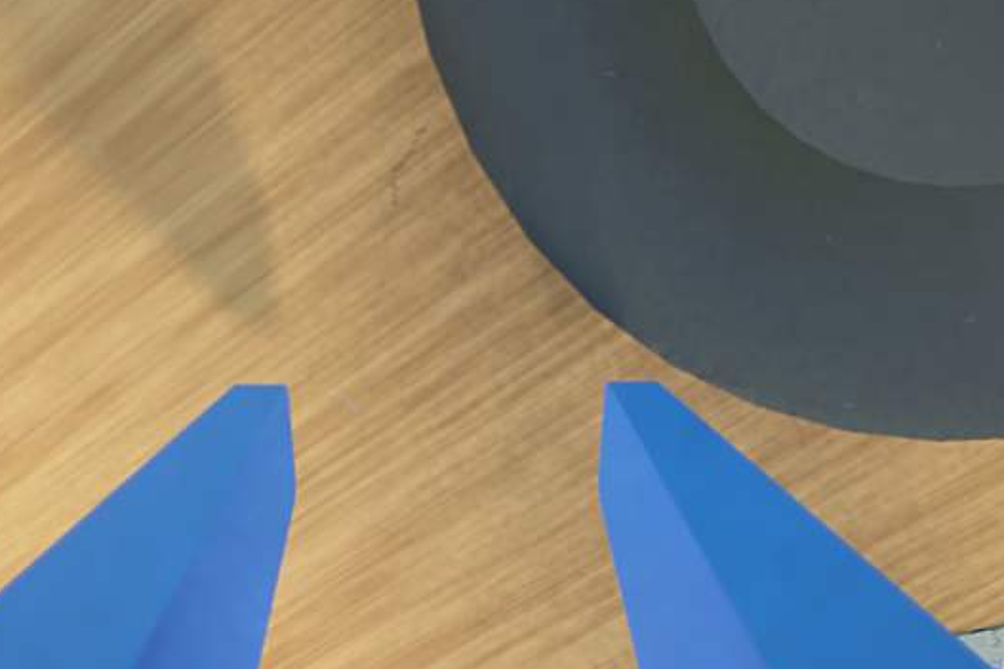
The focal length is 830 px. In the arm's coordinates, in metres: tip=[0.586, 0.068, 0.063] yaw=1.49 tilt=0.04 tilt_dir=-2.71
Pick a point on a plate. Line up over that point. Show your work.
Plate: at (799, 77)
Going straight down, the gripper lands at: (449, 368)
Offset right in the image ≈ 0.047 m
Offset up in the image ≈ 0.045 m
Image right, in the arm's axes = (cos(yaw), sin(yaw)) = (cos(1.49), sin(1.49)) = (0.081, 0.997)
Image up, in the arm's axes = (-sin(yaw), cos(yaw)) = (-0.997, 0.081)
Move = offset right · image right + offset up · image up = 0.047 · (0.081, 0.997) + 0.045 · (-0.997, 0.081) = (-0.041, 0.051) m
Target = tip + move = (0.586, 0.068) + (-0.041, 0.051) = (0.545, 0.119) m
Length of the move = √((-0.041)² + 0.051²) = 0.065 m
Lined up before moving (within 0.02 m)? 0.065 ≥ 0.02, so no
